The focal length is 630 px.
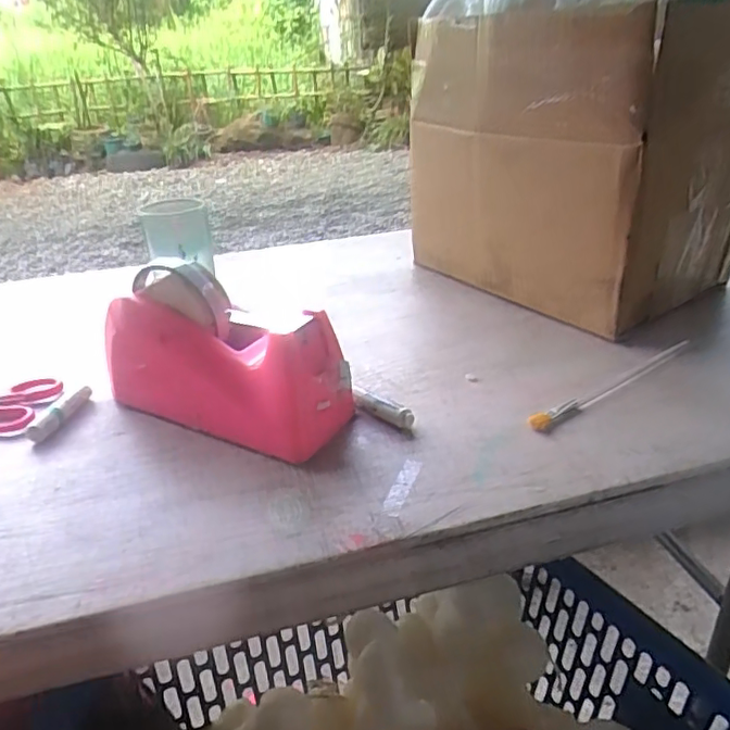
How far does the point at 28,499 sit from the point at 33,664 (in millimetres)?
115

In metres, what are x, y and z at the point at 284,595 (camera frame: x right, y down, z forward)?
(-0.046, 0.132, 0.357)

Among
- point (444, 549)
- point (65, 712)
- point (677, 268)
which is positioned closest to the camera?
point (444, 549)

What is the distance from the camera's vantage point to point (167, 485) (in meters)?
0.41

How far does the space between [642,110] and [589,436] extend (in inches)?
10.15

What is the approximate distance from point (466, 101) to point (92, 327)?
546 mm

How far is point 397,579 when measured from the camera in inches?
14.68

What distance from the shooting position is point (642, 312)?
23.18 inches

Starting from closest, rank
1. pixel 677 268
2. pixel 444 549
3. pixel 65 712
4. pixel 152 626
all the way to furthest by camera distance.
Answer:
1. pixel 152 626
2. pixel 444 549
3. pixel 65 712
4. pixel 677 268

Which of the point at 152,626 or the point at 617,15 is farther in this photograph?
the point at 617,15

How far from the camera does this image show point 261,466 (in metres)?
0.43

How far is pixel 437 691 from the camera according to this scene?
1.711 feet

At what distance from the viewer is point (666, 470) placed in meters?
0.41

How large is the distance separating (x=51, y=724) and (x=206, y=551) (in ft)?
0.66

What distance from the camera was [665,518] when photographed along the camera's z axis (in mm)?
413

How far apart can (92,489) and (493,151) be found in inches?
17.91

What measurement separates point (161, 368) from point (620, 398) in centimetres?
35.0

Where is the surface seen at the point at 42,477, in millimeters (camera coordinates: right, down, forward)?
(-221, 77, 429)

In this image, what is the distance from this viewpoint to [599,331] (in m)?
0.58

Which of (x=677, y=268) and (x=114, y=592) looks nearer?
(x=114, y=592)

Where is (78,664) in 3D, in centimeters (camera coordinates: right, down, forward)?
(-15.4, 16.1, 33.8)

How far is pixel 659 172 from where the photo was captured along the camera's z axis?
517mm

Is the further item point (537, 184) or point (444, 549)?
point (537, 184)
